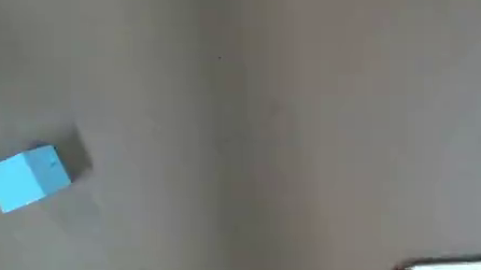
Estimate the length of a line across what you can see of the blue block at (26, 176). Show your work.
Actual size ≈ 6.0 cm
Endpoints: (17, 155), (37, 200)
Size in pixels = √((37 - 17)² + (200 - 155)²) = 49 px
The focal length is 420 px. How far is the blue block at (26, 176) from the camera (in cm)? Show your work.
Distance from the camera = focal length · actual size / size in pixels = 420 · 6.0 / 49 = 51.4 cm
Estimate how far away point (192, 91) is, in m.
0.543
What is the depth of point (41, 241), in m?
0.575
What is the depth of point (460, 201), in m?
0.554
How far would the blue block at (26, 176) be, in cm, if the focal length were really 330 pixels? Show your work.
Distance from the camera = focal length · actual size / size in pixels = 330 · 6.0 / 49 = 40.4 cm
